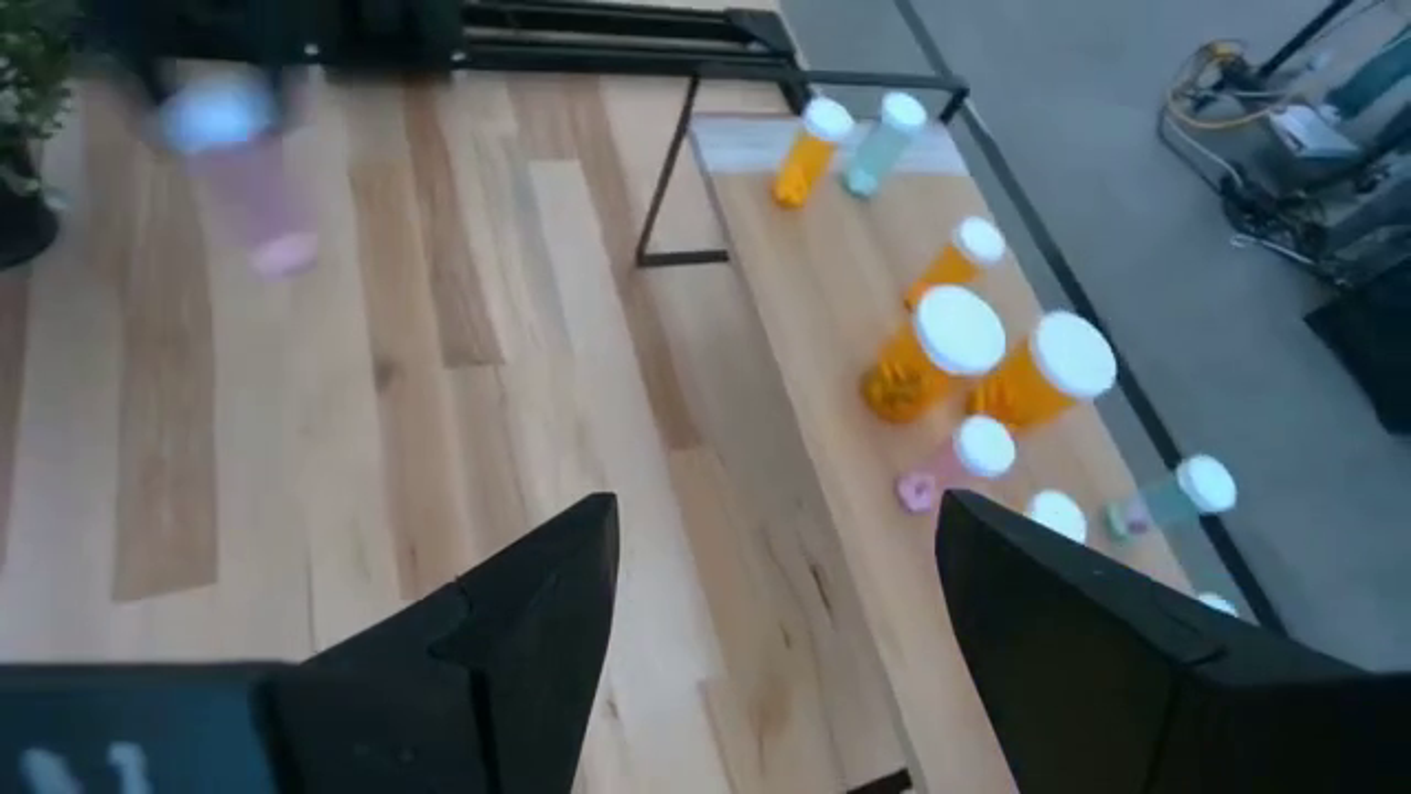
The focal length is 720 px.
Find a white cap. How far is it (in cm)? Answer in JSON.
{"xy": [957, 323], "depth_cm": 33.1}
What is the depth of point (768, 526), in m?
0.491
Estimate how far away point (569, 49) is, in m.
0.630
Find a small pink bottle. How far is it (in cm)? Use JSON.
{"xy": [973, 455], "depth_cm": 30.3}
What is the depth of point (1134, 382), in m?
2.013
